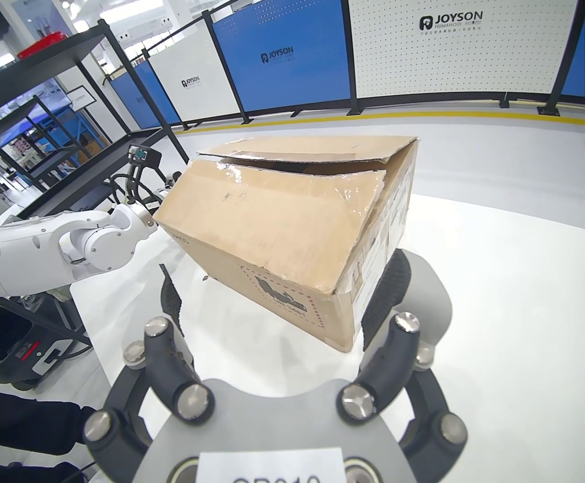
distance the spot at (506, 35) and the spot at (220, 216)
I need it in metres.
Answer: 2.32
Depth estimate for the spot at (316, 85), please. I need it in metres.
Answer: 2.27
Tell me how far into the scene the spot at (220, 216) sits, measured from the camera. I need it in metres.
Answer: 0.26
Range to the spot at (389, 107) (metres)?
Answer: 2.14
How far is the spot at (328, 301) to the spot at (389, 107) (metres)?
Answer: 2.55
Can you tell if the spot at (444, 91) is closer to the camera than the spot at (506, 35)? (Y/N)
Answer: N
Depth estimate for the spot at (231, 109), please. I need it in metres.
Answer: 2.99
